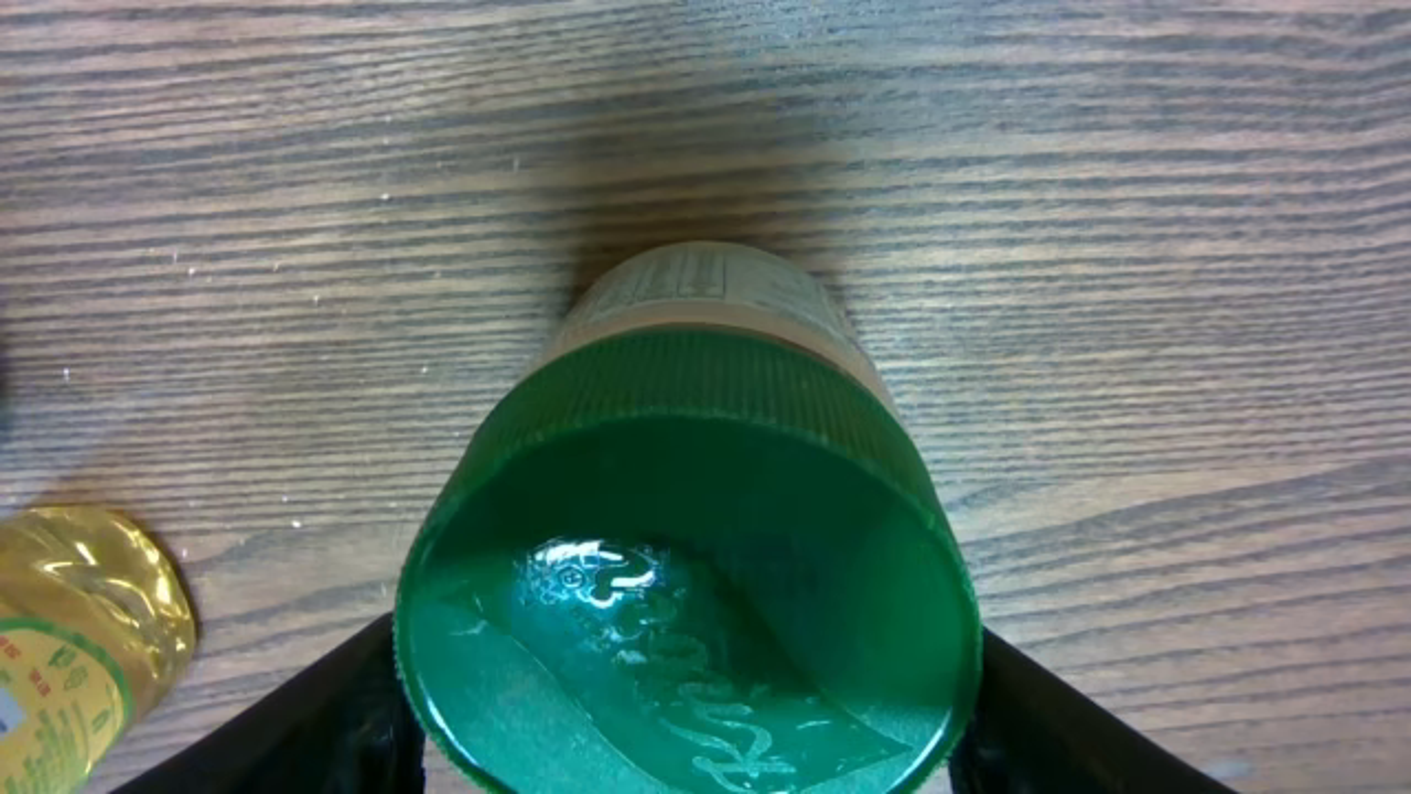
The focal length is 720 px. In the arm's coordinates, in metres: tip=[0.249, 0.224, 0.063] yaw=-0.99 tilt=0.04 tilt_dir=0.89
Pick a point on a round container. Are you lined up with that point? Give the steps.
Round container: at (688, 620)
Going straight down, the gripper lands at: (697, 656)
Offset right in the image ≈ -0.001 m
Offset up in the image ≈ 0.019 m
Image right, in the arm's axes = (cos(yaw), sin(yaw)) = (cos(-0.99), sin(-0.99)) = (0.549, -0.836)
Image up, in the arm's axes = (-sin(yaw), cos(yaw)) = (0.836, 0.549)
Move = offset right * image right + offset up * image up = -0.001 * (0.549, -0.836) + 0.019 * (0.836, 0.549) = (0.015, 0.011) m
Target = tip + move = (0.249, 0.224) + (0.015, 0.011) = (0.264, 0.235) m
Distance to move = sqrt(0.015^2 + 0.011^2) = 0.019 m
Lined up (within 0.02 m)? 0.019 < 0.02, so yes
